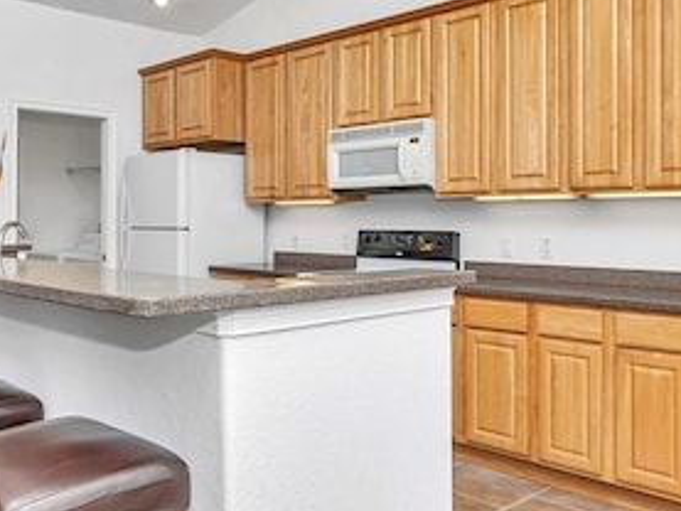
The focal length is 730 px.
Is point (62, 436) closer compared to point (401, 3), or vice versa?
point (62, 436)

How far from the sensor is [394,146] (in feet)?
14.3

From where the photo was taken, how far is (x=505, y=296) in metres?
3.72

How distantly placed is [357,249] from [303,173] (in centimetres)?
63

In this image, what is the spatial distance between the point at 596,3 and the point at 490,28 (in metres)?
0.57

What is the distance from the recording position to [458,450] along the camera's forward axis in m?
4.09

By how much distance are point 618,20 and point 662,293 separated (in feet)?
4.25

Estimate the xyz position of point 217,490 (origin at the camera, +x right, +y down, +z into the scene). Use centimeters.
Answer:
(-26, 48, 152)

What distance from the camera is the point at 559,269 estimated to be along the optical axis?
13.6 feet

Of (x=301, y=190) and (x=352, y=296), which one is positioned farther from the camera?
(x=301, y=190)

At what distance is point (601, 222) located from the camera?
4037mm

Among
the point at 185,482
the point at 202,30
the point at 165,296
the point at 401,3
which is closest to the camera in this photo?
the point at 165,296

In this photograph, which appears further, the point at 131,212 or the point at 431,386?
the point at 131,212

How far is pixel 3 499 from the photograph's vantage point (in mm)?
1279

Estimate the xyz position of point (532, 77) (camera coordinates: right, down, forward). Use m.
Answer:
(0.97, -0.93, 3.86)

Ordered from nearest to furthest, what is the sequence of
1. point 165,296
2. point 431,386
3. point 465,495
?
point 165,296 < point 431,386 < point 465,495

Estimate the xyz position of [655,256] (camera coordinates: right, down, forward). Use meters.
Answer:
(1.55, -0.01, 3.88)

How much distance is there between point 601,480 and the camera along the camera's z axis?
3.50 meters

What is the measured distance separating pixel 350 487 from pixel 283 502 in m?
0.21

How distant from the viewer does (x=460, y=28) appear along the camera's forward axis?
4127 millimetres

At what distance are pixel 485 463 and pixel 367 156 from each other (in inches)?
73.1

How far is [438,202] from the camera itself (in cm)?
466

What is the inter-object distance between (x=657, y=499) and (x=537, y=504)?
49cm
